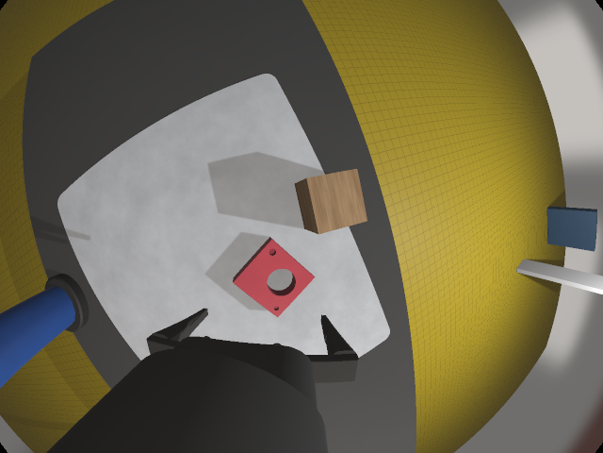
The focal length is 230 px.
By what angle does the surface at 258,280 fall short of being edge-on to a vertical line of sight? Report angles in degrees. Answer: 90
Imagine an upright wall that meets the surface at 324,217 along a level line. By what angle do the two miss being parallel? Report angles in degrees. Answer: 90
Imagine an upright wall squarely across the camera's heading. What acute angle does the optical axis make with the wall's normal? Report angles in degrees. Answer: 75
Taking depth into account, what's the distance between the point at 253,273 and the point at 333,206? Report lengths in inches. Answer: 5
